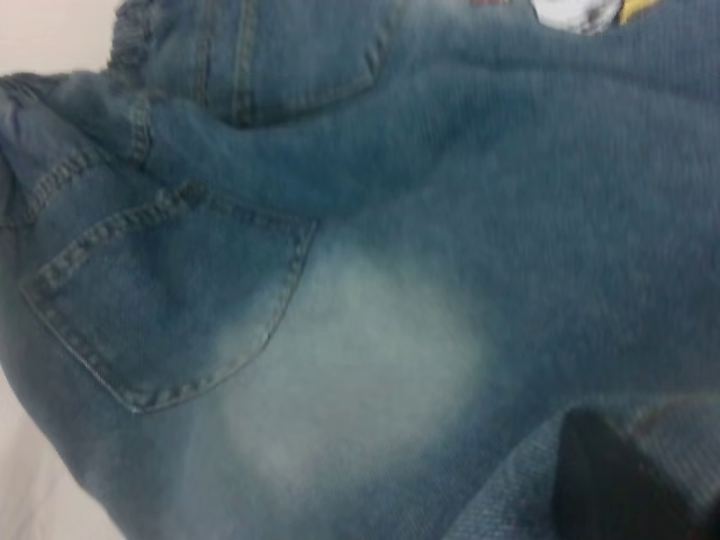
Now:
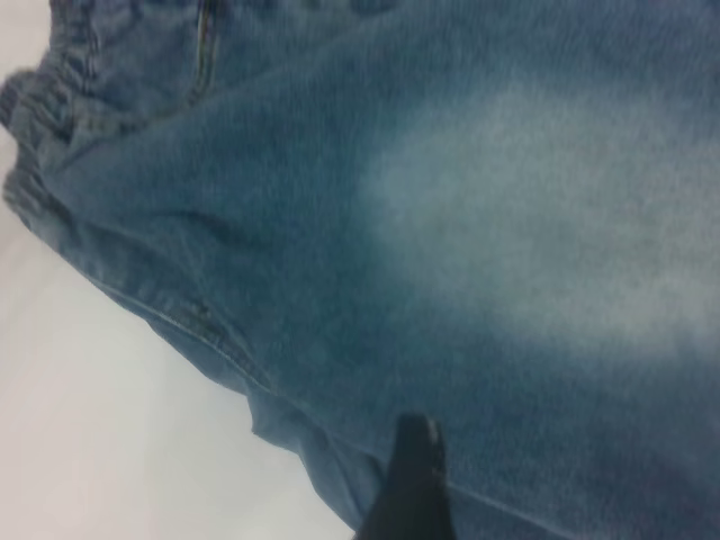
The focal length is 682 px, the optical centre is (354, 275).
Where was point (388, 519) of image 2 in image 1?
on the gripper
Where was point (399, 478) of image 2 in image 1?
on the gripper
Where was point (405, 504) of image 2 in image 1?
on the gripper
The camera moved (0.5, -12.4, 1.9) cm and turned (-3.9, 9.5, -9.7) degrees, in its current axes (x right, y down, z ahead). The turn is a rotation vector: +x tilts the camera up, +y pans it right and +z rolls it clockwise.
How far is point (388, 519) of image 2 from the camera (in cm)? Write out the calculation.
In image 1: it moves with the camera, so can't triangulate
Estimated depth: about 9.1 cm
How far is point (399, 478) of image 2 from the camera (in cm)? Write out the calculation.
In image 1: it moves with the camera, so can't triangulate
Estimated depth: about 10.2 cm
